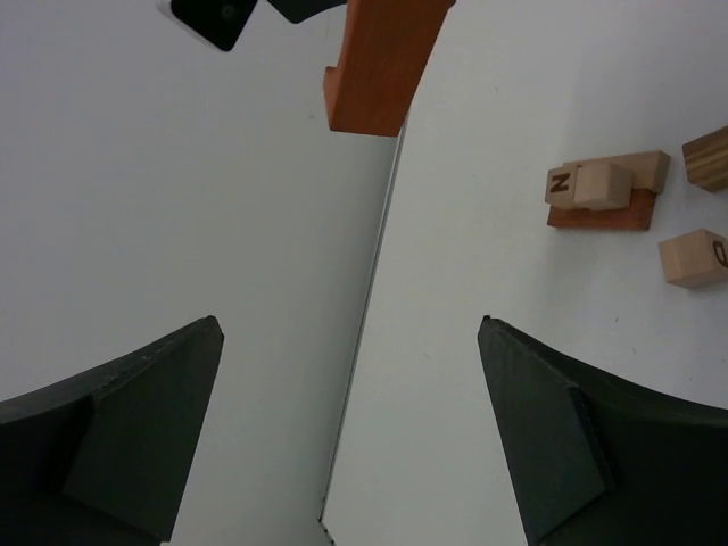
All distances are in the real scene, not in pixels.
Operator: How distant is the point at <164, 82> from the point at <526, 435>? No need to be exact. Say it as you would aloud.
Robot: Sixty-nine centimetres
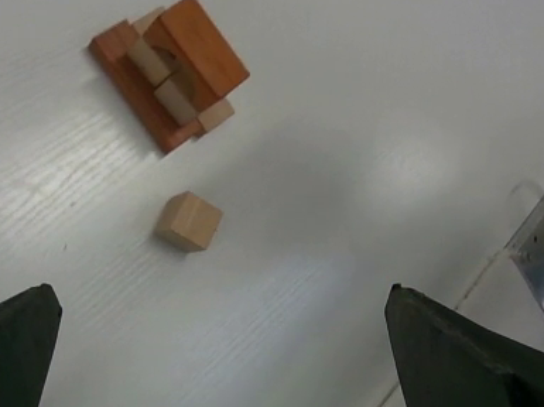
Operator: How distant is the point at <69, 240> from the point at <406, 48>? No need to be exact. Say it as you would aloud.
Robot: Thirty-five centimetres
